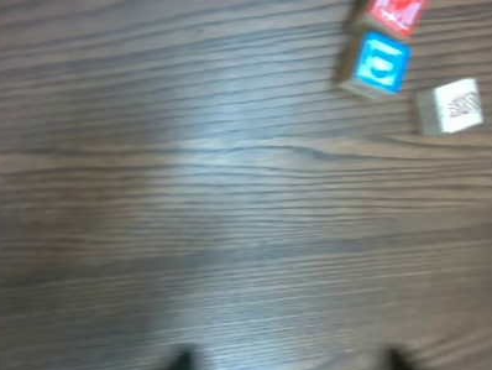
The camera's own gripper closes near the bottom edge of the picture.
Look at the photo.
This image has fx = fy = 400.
Which horizontal and vertical shift centers the end effector on the blue-print block at 378,64? Reply in plain English. -> The alignment correction needed for the blue-print block at 378,64 in the gripper frame is 2.3 inches right and 2.0 inches up.
gripper pushed 4 inches where it points... still short of the green-print block at 453,105? True or false? -> True
how much left or right till im lined up with the green-print block at 453,105
Reply in plain English. -> The lateral move that lines the hand up with the green-print block at 453,105 is 4.4 inches right.
How far ahead of your fingertips is the blue-print block at 378,64, counting only the way the gripper faces? Reply in plain English. -> Looking down the gripper's axis, the fingertips are behind the blue-print block at 378,64 by 7.6 inches.
